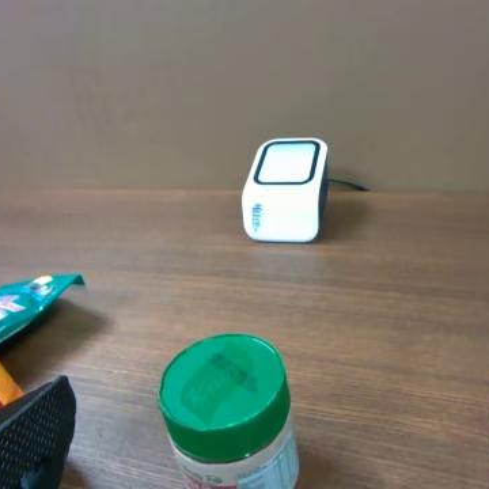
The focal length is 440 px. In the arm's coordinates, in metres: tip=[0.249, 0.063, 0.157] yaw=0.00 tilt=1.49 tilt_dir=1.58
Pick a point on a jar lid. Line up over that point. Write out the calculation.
Jar lid: at (226, 394)
Where the gripper would land: below the picture
Gap right in the picture ≈ -0.038 m
Gap up in the picture ≈ 0.085 m
Picture right, in the arm's axes = (cos(yaw), sin(yaw)) = (cos(0.00), sin(0.00)) = (1.000, 0.000)
Picture up, in the arm's axes = (-sin(yaw), cos(yaw)) = (0.000, 1.000)
Move = gap right × picture right + gap up × picture up = -0.038 × (1.000, 0.000) + 0.085 × (0.000, 1.000) = (-0.038, 0.085) m
Goal = tip + move = (0.249, 0.063) + (-0.038, 0.085) = (0.211, 0.148) m
Length of the move = √((-0.038)² + 0.085²) = 0.093 m
Lined up before the move (within 0.02 m)? 0.093 ≥ 0.02, so no
